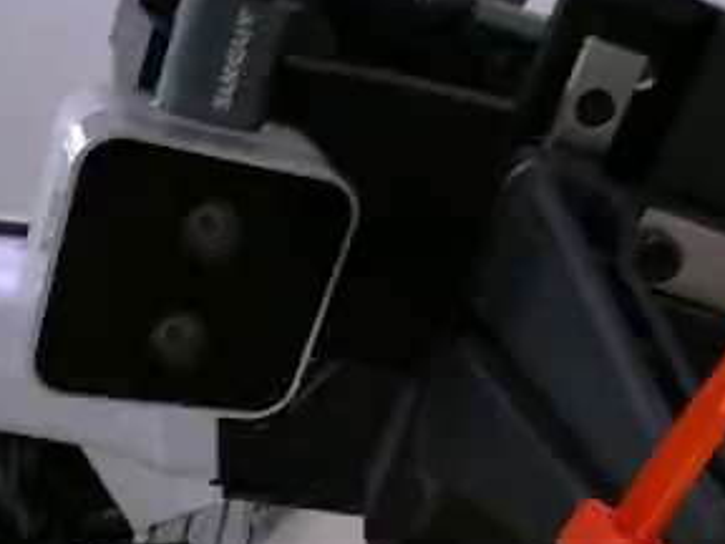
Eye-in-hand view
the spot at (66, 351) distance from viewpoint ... 0.139 m
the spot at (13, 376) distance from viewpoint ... 0.264 m
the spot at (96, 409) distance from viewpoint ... 0.259 m
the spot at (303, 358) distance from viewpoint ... 0.154 m
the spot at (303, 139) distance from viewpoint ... 0.150 m
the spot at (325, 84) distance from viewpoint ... 0.152 m
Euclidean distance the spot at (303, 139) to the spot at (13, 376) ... 0.150 m
